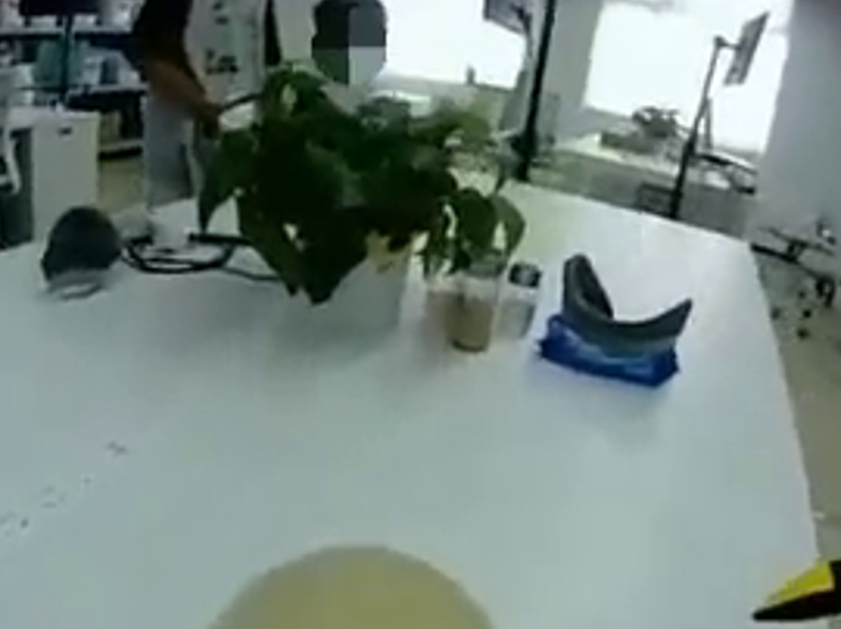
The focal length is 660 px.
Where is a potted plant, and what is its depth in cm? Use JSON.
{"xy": [356, 188], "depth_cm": 65.5}
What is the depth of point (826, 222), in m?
4.827
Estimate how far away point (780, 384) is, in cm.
89.1
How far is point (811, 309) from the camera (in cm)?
416.5
